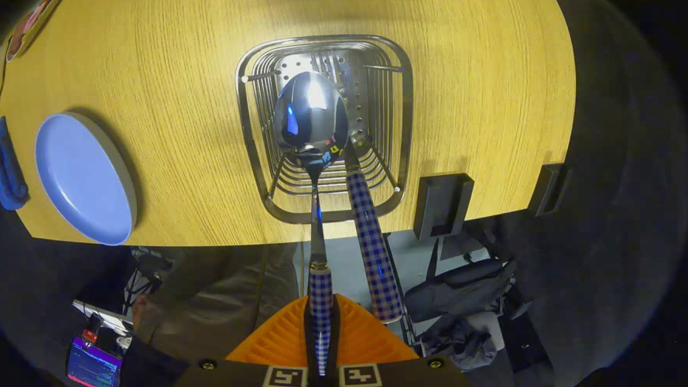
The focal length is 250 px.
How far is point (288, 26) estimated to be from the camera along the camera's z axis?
0.493ft

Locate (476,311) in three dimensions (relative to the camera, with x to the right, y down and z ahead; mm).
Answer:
(511, 502, 767)

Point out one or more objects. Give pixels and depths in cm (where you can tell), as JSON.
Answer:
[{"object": "screen", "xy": [94, 366]}, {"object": "blue plate", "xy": [84, 178]}, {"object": "wire cutlery holder", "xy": [255, 143]}, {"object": "fork", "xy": [374, 243], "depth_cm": 12.0}, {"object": "wooden table", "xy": [171, 49], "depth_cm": 14.9}, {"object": "spoon", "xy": [311, 118]}]

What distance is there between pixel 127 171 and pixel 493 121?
0.370 metres

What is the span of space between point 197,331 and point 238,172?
287 mm

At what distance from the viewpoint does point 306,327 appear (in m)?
0.100

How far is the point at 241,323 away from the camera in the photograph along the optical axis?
310mm

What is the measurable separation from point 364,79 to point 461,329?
917mm

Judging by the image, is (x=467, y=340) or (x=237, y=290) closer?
(x=237, y=290)

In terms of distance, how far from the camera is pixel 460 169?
0.235 m

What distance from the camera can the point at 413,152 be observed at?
0.731ft

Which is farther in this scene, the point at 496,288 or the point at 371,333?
the point at 496,288

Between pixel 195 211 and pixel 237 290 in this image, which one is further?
pixel 237 290

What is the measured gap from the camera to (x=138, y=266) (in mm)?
1170

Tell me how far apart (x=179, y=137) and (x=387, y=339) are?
0.791ft

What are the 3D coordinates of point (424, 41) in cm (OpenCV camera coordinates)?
(6.7, -13.9, 16.1)

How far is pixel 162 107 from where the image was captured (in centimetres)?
17.7

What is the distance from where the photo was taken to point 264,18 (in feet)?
0.472
